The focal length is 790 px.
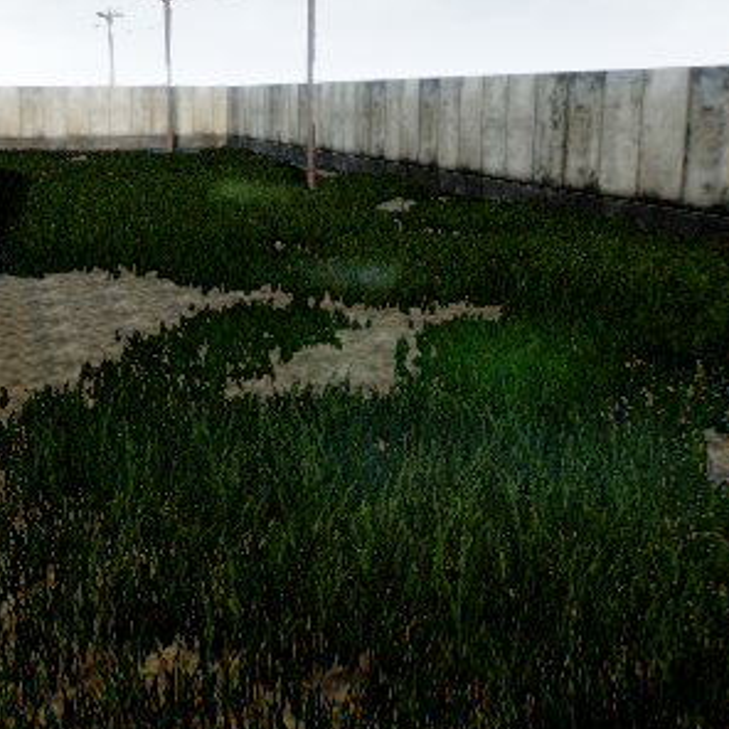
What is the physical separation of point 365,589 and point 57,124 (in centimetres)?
4274

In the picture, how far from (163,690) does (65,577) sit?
1.33 m

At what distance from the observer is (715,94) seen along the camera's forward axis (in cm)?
1573

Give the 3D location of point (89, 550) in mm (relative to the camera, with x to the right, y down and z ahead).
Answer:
(-1806, 1168, 5261)

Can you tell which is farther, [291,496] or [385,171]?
[385,171]

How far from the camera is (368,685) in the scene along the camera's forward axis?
4378mm

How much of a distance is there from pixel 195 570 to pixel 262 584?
1.37 ft

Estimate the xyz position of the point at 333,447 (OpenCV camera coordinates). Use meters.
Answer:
(-0.28, 0.61, 6.55)

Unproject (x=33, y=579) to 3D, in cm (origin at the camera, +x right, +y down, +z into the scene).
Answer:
(-221, 138, 534)

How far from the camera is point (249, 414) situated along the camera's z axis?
665cm

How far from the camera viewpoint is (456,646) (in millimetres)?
4679

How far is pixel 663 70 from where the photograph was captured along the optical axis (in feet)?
54.8

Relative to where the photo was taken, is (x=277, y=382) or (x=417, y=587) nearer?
(x=417, y=587)

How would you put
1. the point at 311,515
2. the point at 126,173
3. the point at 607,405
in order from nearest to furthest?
1. the point at 311,515
2. the point at 607,405
3. the point at 126,173

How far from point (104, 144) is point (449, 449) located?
136 feet

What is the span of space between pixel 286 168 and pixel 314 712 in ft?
91.2

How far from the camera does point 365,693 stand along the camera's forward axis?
4.38m

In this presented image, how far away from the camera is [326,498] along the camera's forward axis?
5.90 metres

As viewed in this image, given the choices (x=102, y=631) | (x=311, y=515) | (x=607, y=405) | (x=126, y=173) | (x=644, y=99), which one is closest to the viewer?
(x=102, y=631)

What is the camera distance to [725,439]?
803 centimetres

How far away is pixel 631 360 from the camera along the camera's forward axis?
9490mm

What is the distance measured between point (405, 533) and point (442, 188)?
21.2m
